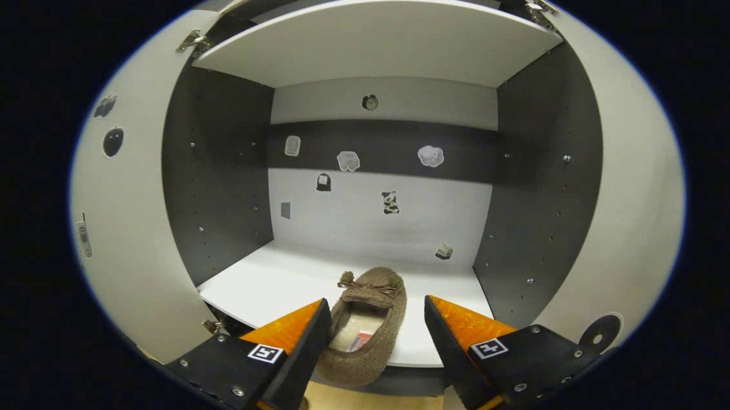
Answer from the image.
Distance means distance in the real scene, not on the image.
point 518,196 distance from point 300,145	0.435 meters
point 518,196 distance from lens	0.241 meters
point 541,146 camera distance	0.170 meters
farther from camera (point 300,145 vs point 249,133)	point 300,145
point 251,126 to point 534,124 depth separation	0.188 meters
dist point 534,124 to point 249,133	0.506 meters
